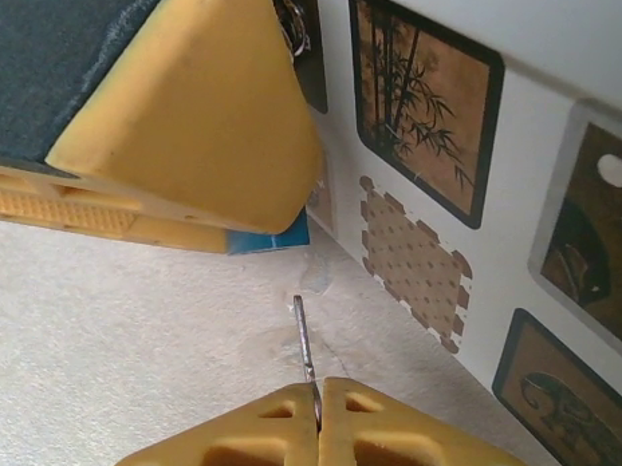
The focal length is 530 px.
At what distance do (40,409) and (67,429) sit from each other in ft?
0.035

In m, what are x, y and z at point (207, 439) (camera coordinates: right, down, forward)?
(-0.014, 0.028, 0.073)

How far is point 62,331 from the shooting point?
159 millimetres

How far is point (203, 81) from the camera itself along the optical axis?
63mm

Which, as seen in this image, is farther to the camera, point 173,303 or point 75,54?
point 173,303

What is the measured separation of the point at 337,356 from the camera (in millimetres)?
147

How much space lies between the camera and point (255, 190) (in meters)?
0.080

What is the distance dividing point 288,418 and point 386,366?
70mm

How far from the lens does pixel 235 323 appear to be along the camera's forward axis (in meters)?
0.155

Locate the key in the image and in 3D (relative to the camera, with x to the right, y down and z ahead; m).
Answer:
(304, 348), at (-0.002, 0.032, 0.148)

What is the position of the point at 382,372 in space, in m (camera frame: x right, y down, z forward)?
(0.019, 0.038, 0.143)

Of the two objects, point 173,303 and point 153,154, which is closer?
point 153,154

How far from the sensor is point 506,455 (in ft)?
0.222

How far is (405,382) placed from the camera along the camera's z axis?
141 millimetres

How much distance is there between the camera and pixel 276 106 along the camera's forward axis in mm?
76

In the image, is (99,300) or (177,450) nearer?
(177,450)

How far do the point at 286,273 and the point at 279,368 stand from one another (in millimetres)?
29

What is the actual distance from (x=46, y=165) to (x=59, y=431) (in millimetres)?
116
